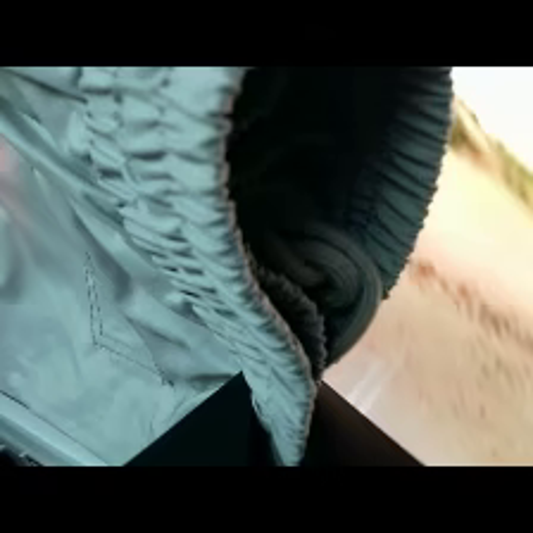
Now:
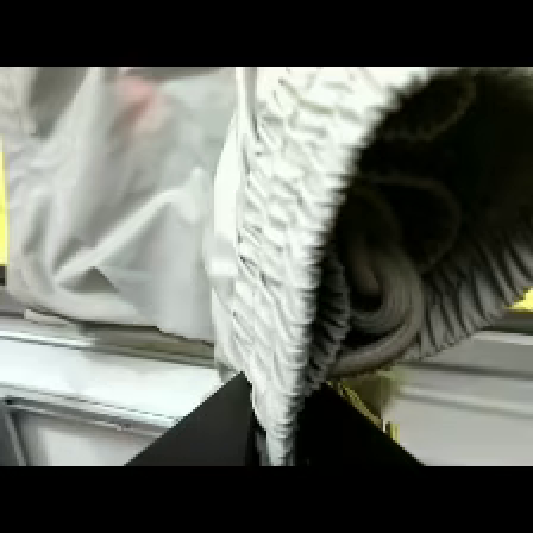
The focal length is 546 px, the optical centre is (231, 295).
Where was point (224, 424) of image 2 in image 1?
on the gripper
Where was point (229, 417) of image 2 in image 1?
on the gripper
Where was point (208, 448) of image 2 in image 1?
on the gripper
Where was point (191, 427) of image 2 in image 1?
on the gripper
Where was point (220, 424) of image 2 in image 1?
on the gripper
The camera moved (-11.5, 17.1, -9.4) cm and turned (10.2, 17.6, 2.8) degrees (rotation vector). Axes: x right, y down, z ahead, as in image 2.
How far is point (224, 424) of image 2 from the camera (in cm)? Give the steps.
In image 1: it moves with the camera, so can't triangulate
Depth by eye ~ 12.1 cm
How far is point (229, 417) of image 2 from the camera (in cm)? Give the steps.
In image 1: it moves with the camera, so can't triangulate
Depth by eye ~ 12.5 cm
